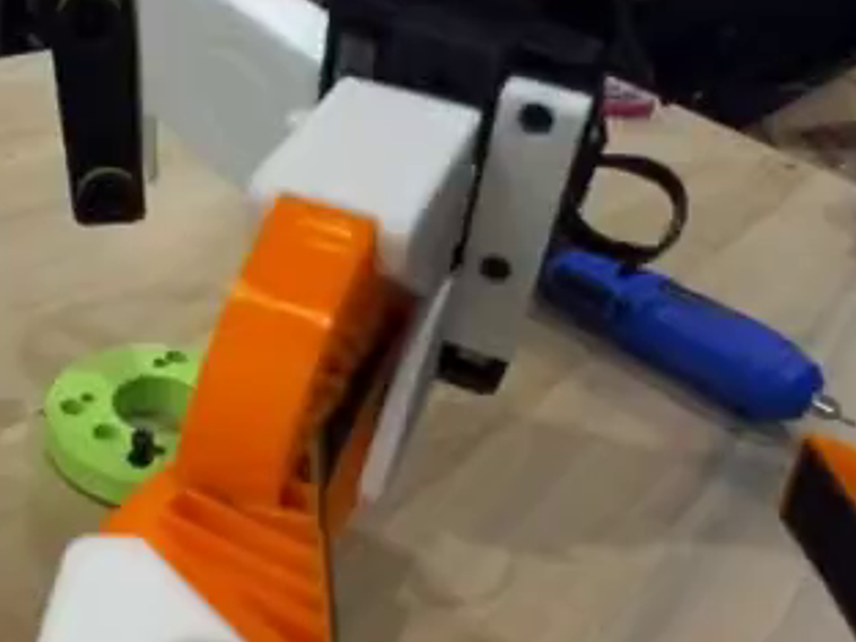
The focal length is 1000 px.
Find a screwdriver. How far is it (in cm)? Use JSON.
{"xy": [703, 344], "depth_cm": 51.9}
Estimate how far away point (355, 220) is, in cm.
16.8
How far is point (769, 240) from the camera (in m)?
0.736
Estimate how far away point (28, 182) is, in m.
0.567
